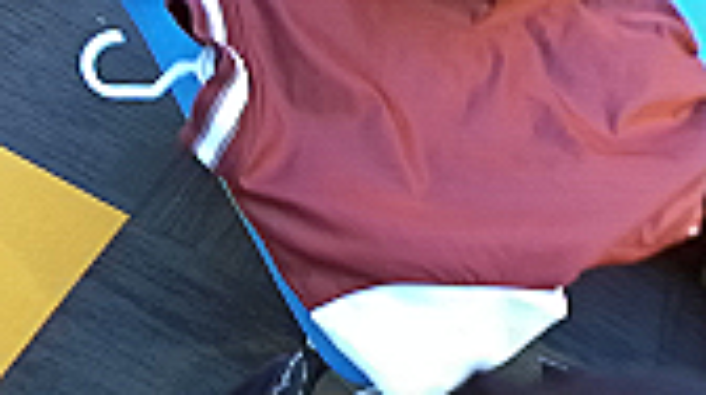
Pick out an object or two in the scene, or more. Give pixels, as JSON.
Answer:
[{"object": "dark carpet", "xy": [157, 275]}, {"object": "hanger", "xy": [132, 90]}, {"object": "orange carpet tile", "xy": [48, 245]}]

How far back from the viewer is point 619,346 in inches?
35.59
